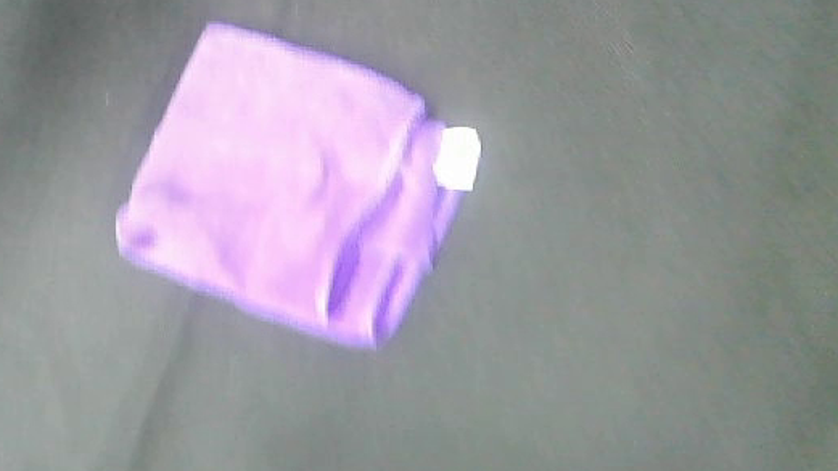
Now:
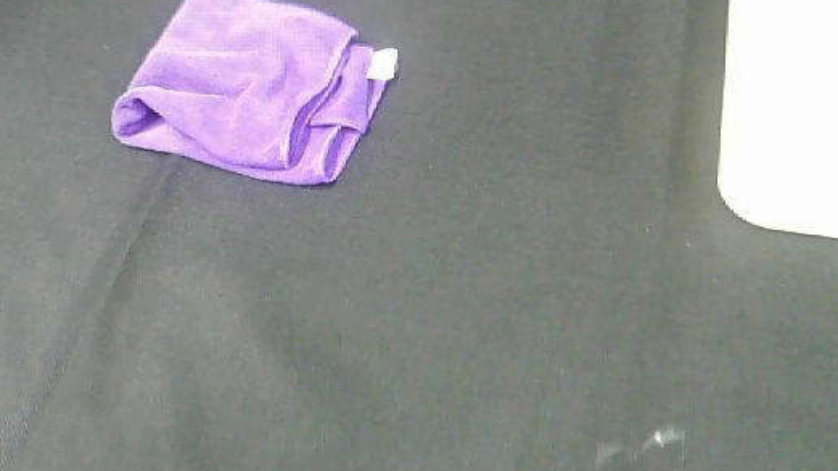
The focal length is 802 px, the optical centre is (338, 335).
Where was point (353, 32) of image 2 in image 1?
[416, 108]
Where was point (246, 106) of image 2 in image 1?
[277, 228]
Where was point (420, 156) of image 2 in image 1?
[499, 310]
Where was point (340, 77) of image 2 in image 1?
[399, 181]
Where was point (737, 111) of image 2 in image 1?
out of view
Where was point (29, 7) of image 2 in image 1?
[14, 26]
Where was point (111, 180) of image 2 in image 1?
[123, 308]
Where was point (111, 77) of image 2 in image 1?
[117, 148]
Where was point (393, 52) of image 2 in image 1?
[472, 136]
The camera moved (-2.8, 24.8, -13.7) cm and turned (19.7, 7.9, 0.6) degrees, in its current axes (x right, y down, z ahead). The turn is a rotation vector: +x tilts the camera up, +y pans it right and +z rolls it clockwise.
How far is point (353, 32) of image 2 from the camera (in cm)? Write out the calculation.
In image 1: (416, 108)
Lens distortion: small
Corrected for the turn = (416, 108) rotated by (-19.7, -7.9, -0.6) degrees = (302, 390)
Shift in y = 390 - 32 = 358 px
Pixels from centre = 390 - 335 = 55 px
Depth = (focal length * move down - pixels from centre * move ahead) / shift = (802 * 24.8 - 55 * (-13.7)) / 358 = (19889.6 - (-753.5)) / 358 = 20643.1 / 358 = 57.7 cm
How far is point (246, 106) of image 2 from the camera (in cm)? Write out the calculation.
In image 1: (277, 228)
Lens distortion: small
Corrected for the turn = (277, 228) rotated by (-19.7, -7.9, -0.6) degrees = (161, 509)
Shift in y = 509 - 106 = 403 px
Pixels from centre = 509 - 335 = 174 px
Depth = (focal length * move down - pixels from centre * move ahead) / shift = (802 * 24.8 - 174 * (-13.7)) / 403 = (19889.6 - (-2383.8)) / 403 = 22273.4 / 403 = 55.3 cm
